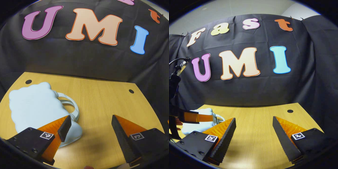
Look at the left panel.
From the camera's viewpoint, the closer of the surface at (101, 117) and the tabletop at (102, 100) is the surface at (101, 117).
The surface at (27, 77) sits 20.6 inches from the camera.
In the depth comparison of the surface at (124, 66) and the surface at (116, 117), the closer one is the surface at (116, 117).
